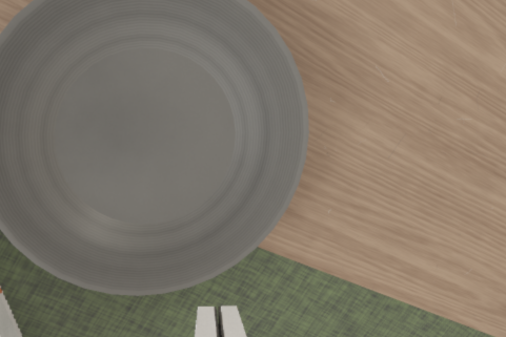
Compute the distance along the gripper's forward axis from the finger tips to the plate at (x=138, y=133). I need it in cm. 12cm
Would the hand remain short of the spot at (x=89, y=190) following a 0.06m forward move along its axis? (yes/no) yes
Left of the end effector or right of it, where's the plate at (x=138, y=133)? left
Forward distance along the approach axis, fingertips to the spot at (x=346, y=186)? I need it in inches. 6in
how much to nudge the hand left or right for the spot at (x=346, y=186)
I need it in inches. right by 4in
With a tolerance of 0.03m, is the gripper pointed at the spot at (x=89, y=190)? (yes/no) no
